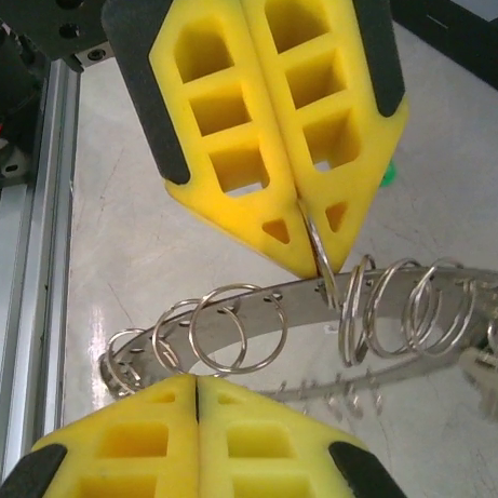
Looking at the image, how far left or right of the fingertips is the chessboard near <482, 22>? Around 20.9 cm right.
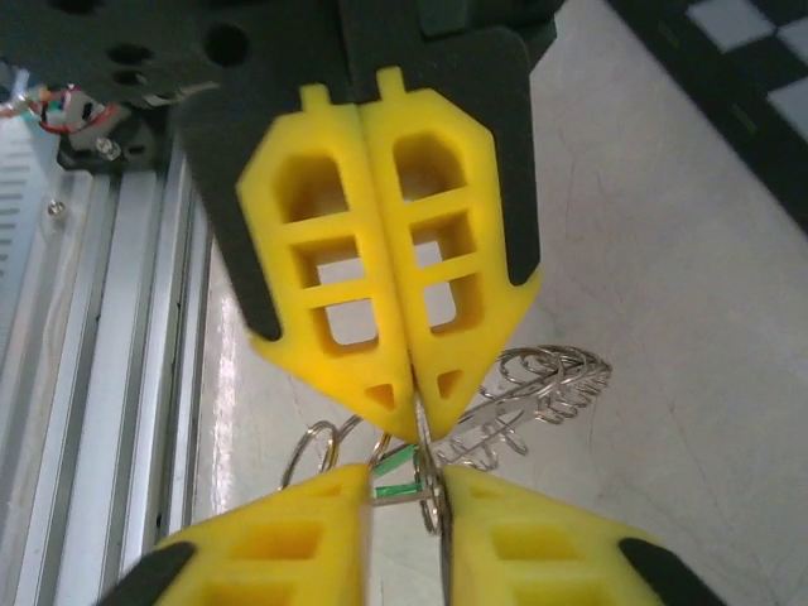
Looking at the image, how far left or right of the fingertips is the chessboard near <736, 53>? Around 20.7 cm right.
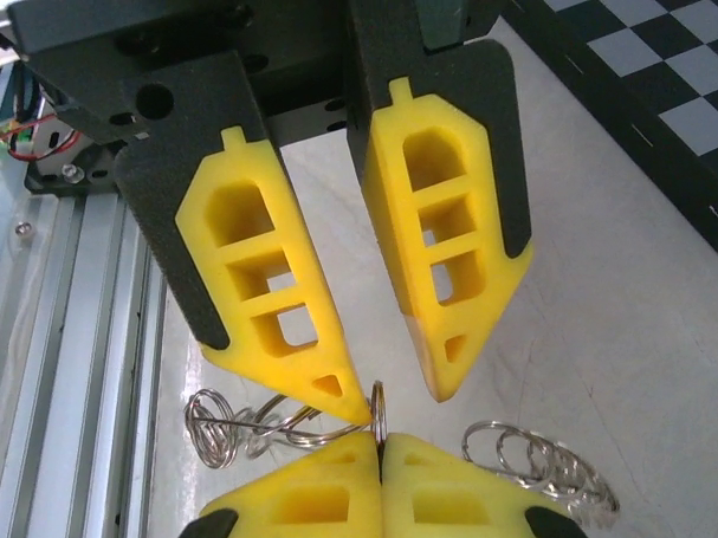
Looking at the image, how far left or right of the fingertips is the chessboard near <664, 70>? Around 20.8 cm right.
